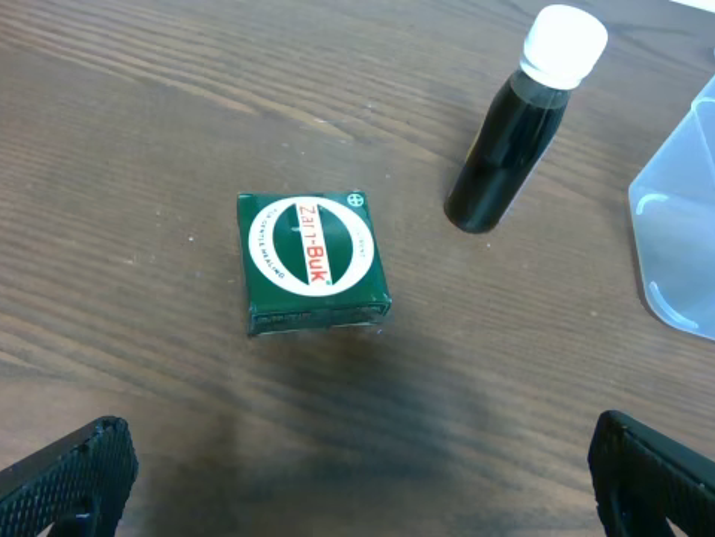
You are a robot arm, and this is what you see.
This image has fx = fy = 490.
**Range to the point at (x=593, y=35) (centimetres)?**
20 cm.

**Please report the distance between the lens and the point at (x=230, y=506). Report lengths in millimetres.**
Looks like 176 mm.

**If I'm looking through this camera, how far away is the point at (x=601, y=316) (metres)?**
Maybe 0.26 m.

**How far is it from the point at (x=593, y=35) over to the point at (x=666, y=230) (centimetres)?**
About 13 cm.

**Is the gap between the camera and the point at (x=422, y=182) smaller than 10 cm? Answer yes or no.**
no

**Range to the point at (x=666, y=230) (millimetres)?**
Estimated at 268 mm.

